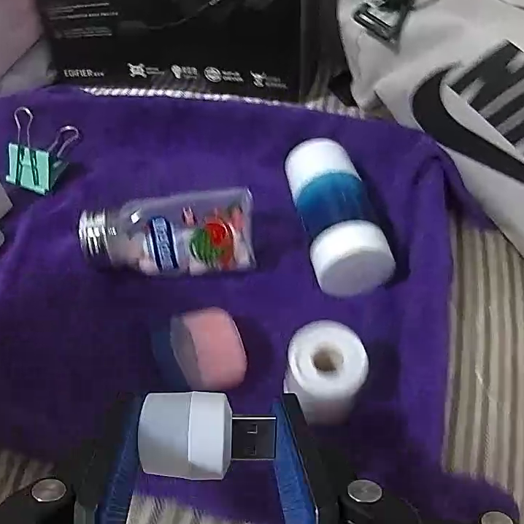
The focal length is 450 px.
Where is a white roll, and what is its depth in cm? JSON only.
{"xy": [325, 353], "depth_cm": 16.0}
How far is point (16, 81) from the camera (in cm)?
33.5
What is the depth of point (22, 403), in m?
0.19
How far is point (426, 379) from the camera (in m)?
0.15
